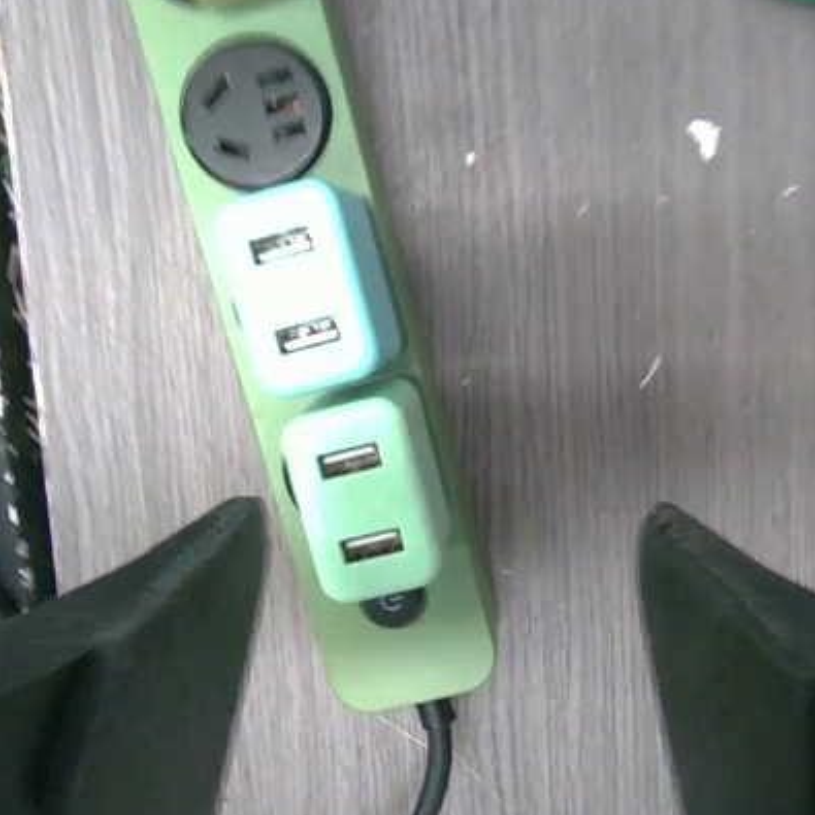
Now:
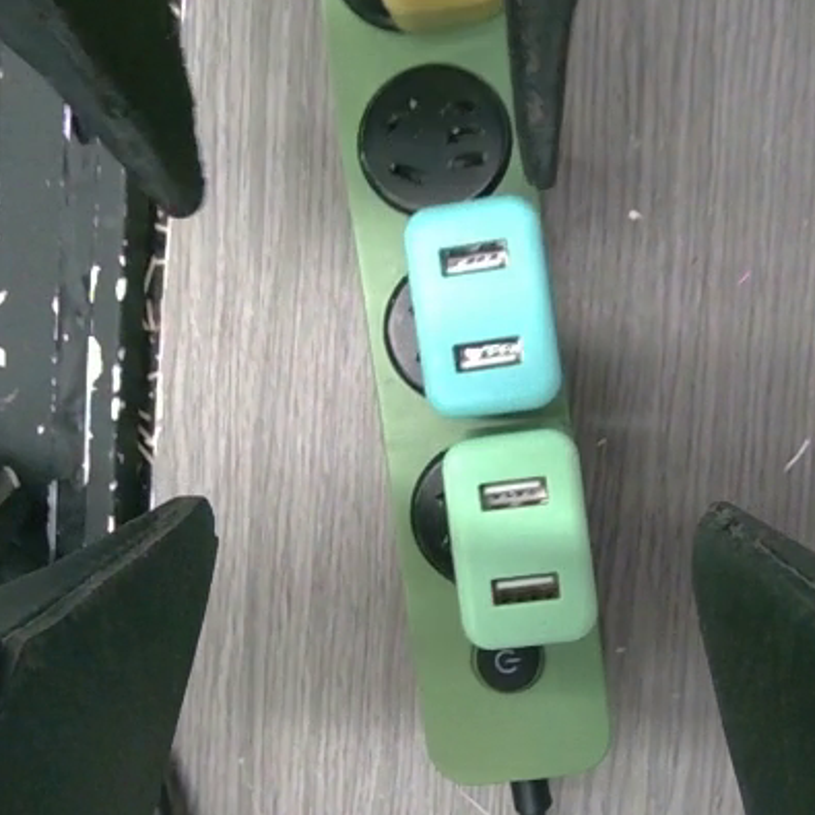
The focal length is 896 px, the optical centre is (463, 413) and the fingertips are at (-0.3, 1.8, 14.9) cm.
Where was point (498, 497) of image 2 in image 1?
[335, 465]
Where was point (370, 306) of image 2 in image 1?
[217, 282]
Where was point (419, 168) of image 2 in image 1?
[243, 142]
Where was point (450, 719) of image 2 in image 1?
[348, 656]
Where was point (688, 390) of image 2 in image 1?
[541, 324]
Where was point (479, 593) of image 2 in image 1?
[331, 554]
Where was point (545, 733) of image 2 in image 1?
[437, 659]
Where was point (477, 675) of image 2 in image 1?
[366, 615]
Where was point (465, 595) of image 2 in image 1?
[318, 557]
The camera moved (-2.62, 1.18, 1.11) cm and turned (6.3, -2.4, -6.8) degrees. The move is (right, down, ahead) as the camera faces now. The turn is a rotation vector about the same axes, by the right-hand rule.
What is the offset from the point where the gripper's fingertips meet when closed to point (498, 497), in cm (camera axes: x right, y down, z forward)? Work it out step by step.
Same point in image 1: (335, 465)
Lens distortion: small
With the camera's turn undone = (335, 465) rotated by (-6.3, 2.4, 6.8) degrees = (361, 551)
Parallax in x = 361 - 498 = -137 px
Pixels from centre = 361 - 463 = -102 px
Depth = (focal length · move right - pixels from centre · move ahead) / parallax = (896 · (-2.62) - (-102) · 1.11) / (-137) = (-2347.52 - (-113.22)) / (-137) = -2234.3 / (-137) = 16.3 cm
Right of the camera = (x - centre x) · depth / focal length = (498 - 463) · 16.3 / 896 = 0.6 cm
Down from the camera = (y - centre y) · depth / focal length = (497 - 413) · 16.3 / 896 = 1.5 cm
Offset = (right, down, depth) - fingertips = (0.6, 1.5, 16.3) - (-0.3, 1.8, 14.9) = (0.9, -0.3, 1.4) cm
Between the fingers? maybe
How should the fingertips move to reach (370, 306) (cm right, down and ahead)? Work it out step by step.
Same point in image 1: (217, 282)
Lens distortion: small
With the camera's turn undone = (217, 282) rotated by (-6.3, 2.4, 6.8) degrees = (270, 357)
Parallax in x = 270 - 370 = -100 px
Pixels from centre = 270 - 463 = -193 px
Depth = (focal length · move right - pixels from centre · move ahead) / parallax = (896 · (-2.62) - (-193) · 1.11) / (-100) = (-2347.52 - (-214.23)) / (-100) = -2133.29 / (-100) = 21.3 cm
Right of the camera = (x - centre x) · depth / focal length = (370 - 463) · 21.3 / 896 = -2.2 cm
Down from the camera = (y - centre y) · depth / focal length = (306 - 413) · 21.3 / 896 = -2.5 cm
Offset = (right, down, depth) - fingertips = (-2.2, -2.5, 21.3) - (-0.3, 1.8, 14.9) = (-1.9, -4.3, 6.4) cm
Between the fingers? no
